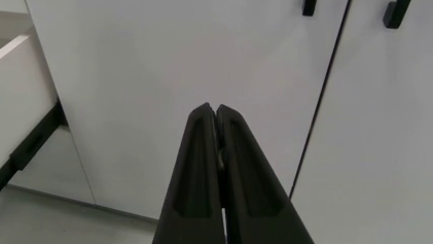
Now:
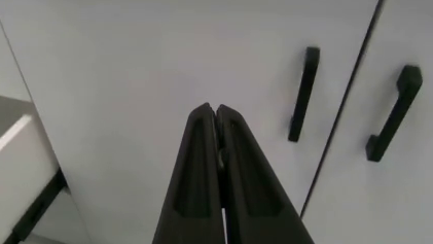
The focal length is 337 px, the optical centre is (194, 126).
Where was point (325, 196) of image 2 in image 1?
[339, 88]
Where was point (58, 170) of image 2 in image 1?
[56, 101]
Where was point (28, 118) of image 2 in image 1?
[25, 37]
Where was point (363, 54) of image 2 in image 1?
out of view
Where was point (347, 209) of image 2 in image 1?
[361, 102]
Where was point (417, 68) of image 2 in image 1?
out of view
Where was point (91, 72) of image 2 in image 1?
out of view
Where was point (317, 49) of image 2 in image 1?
out of view
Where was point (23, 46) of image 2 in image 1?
out of view
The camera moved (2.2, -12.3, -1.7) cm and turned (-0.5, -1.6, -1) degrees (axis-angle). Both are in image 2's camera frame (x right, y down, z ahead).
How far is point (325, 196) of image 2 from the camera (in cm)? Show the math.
Same point in image 1: (339, 88)
Lens distortion: small
With the camera's turn undone = (339, 88) rotated by (0.5, 1.6, 1) degrees = (351, 87)
Shift in y = 87 - 196 = -109 px
Pixels from centre = 87 - 126 = -39 px
Depth = (focal length * move down - pixels from centre * move ahead) / shift = (337 * (-12.3) - (-39) * (-1.7)) / (-109) = (-4145.1 - 66.3) / (-109) = -4211.4 / (-109) = 38.6 cm
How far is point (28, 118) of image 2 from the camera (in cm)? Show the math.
Same point in image 1: (25, 37)
Lens distortion: small
With the camera's turn undone = (25, 37) rotated by (0.5, 1.6, 1) degrees = (38, 32)
Shift in y = 32 - 118 = -86 px
Pixels from centre = 32 - 126 = -94 px
Depth = (focal length * move down - pixels from centre * move ahead) / shift = (337 * (-12.3) - (-94) * (-1.7)) / (-86) = (-4145.1 - 159.8) / (-86) = -4304.9 / (-86) = 50.1 cm
